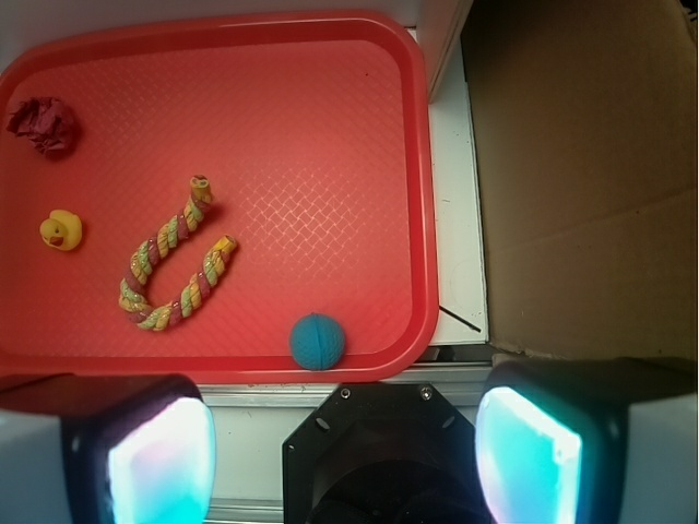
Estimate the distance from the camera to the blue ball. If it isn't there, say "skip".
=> ~0.251 m
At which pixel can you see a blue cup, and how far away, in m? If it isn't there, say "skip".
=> skip
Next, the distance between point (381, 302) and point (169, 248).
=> ~0.179 m
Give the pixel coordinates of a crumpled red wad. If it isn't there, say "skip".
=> (45, 123)
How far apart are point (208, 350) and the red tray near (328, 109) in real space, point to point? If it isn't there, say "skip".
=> ~0.224 m
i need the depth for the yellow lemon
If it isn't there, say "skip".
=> skip
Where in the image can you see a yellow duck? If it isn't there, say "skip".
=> (61, 230)
